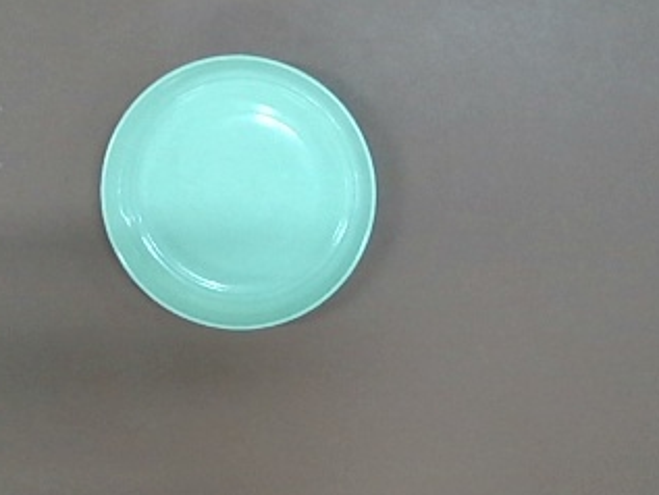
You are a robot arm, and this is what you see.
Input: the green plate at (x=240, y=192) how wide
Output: 7.8 inches
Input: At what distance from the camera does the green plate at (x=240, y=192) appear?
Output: 23.6 inches
